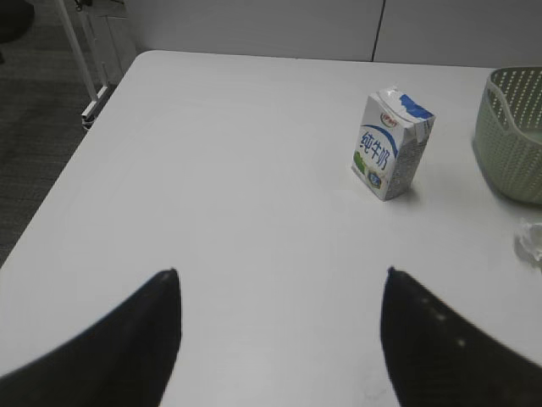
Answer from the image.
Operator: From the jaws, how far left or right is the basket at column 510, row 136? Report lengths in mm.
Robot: 241 mm right
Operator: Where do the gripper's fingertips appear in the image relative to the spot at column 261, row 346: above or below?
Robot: above
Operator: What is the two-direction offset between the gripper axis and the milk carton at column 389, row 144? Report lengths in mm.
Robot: 118 mm right, 34 mm down
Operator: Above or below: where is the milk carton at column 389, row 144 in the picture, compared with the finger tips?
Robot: above
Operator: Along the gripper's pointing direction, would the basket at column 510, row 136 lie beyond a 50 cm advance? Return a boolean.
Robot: false
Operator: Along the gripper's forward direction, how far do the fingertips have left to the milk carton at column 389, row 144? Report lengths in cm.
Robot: approx. 32.5 cm
